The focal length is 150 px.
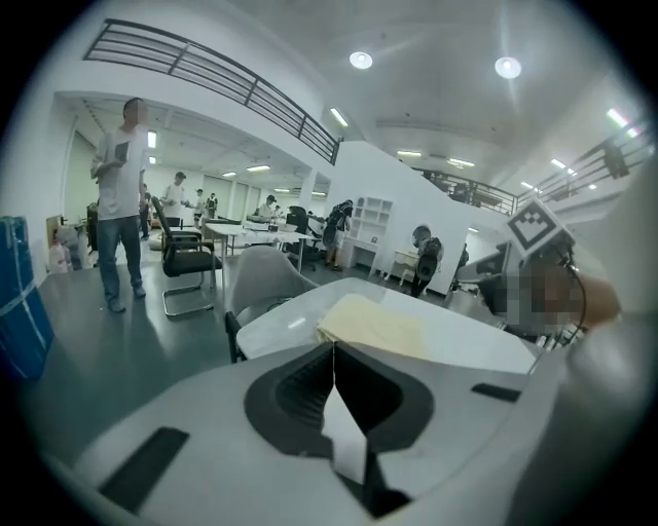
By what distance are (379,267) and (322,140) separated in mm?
4559

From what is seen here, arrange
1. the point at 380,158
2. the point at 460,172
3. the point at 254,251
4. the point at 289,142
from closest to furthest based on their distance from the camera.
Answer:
the point at 254,251, the point at 289,142, the point at 380,158, the point at 460,172

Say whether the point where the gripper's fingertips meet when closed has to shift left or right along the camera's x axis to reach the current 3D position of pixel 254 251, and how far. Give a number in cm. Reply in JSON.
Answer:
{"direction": "left", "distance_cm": 38.6}

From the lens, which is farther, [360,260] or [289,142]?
[360,260]

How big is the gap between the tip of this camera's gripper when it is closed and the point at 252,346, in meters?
0.248

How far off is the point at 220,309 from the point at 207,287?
57.1 centimetres

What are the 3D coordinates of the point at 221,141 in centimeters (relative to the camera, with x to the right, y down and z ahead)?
(-270.4, -298.6, 272.3)

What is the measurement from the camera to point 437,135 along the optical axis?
4924 millimetres

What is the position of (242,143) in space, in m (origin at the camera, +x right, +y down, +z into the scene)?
(-2.169, -2.891, 2.872)

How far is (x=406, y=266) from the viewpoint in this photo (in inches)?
148.06

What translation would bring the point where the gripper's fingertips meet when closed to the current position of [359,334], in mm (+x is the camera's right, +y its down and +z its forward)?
(55, 113, 232)

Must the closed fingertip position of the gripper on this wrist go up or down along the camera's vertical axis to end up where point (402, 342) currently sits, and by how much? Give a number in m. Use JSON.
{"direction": "down", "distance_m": 0.146}

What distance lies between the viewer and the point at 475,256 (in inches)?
185.77

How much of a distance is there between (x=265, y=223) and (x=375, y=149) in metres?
4.216

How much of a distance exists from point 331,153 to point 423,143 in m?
5.180

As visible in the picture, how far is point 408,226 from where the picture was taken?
3.797m

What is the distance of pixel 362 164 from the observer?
13.719ft

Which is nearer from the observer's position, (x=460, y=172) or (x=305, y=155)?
(x=305, y=155)

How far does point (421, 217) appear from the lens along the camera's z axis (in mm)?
3622

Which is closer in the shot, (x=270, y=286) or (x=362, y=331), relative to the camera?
(x=362, y=331)

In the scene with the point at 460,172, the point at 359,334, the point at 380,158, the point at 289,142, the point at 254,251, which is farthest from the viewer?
the point at 460,172

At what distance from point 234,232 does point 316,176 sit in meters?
4.234

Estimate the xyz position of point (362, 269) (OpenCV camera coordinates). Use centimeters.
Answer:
(83.9, 17.9, 431.6)

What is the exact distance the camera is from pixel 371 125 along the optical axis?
5.745 m

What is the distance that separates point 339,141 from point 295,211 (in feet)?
13.330

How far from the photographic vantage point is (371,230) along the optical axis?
4.280m

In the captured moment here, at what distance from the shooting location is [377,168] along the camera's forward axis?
3967mm
